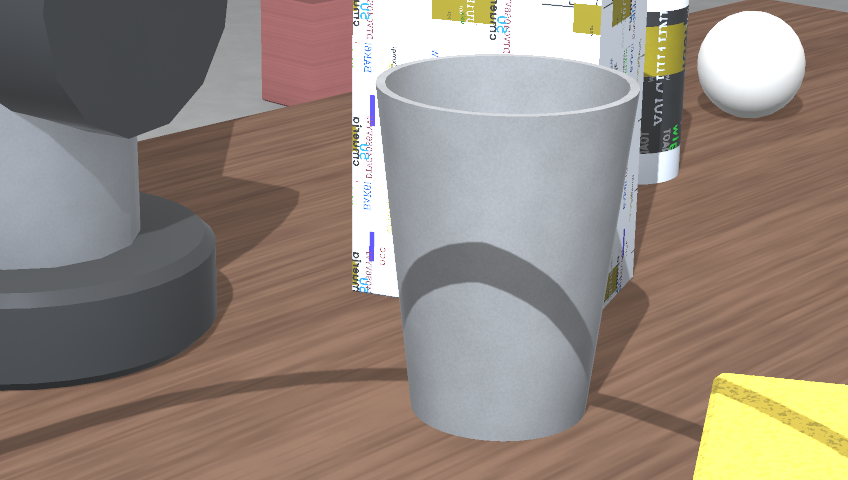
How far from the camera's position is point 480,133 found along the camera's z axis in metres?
0.54

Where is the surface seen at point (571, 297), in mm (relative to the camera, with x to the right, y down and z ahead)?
(46, 18, 568)

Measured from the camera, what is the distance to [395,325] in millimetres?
678

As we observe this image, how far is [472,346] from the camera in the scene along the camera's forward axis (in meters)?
0.57

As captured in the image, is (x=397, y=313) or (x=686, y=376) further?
(x=397, y=313)

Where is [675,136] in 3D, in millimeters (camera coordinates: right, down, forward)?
(119, -49, 859)

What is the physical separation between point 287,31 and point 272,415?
2.83 metres

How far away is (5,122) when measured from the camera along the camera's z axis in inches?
24.02

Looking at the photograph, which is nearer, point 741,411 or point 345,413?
point 741,411

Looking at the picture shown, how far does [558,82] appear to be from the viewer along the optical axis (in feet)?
2.00

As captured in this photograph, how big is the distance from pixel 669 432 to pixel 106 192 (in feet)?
0.69

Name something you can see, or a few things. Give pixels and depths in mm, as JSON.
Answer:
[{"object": "ball", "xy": [751, 64], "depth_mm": 943}]

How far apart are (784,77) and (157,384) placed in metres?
0.45

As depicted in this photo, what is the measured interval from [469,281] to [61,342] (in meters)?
0.14

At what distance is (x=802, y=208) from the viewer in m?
0.82

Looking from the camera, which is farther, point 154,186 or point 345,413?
point 154,186

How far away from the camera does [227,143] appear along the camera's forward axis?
0.91 m

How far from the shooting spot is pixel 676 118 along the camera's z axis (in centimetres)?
85.6
